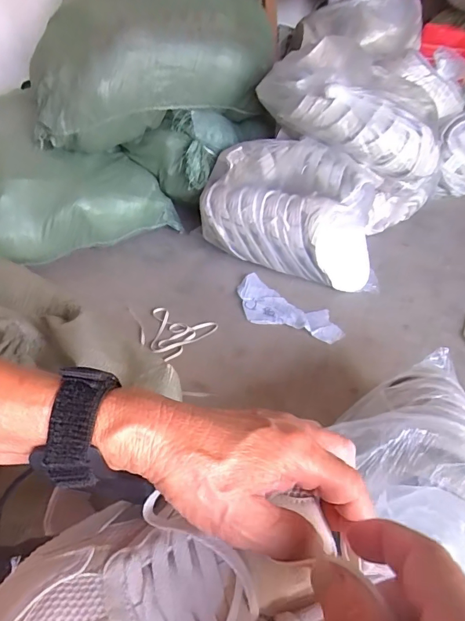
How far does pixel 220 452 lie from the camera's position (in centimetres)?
19.6

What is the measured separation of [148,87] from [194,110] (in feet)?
0.471

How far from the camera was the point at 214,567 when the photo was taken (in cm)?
21.4

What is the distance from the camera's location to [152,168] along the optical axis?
1350 millimetres

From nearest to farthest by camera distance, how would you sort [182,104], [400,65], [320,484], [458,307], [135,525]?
[320,484], [135,525], [458,307], [400,65], [182,104]

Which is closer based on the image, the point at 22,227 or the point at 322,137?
the point at 322,137

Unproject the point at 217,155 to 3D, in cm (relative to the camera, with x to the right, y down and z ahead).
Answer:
(-4.5, -45.7, 123.5)

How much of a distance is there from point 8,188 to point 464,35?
1.545 meters

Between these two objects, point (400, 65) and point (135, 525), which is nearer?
point (135, 525)

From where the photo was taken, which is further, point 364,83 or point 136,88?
point 136,88

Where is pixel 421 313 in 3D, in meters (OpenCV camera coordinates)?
(0.419, 0.007, 0.931)

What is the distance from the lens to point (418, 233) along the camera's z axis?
118.5cm

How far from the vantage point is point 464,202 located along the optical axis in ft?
4.110

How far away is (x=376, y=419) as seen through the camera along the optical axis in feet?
1.857

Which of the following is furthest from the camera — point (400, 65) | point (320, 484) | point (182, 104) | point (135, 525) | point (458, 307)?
point (182, 104)

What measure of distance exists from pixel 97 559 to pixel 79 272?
106.9 cm

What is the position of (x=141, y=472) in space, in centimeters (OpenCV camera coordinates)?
(-4.2, 7.6, 19.6)

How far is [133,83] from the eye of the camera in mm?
1162

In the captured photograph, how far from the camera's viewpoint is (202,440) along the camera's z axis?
0.198 m

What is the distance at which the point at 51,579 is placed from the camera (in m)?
0.212

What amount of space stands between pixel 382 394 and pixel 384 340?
0.261 meters

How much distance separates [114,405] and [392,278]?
0.955 m

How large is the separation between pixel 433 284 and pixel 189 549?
963 millimetres
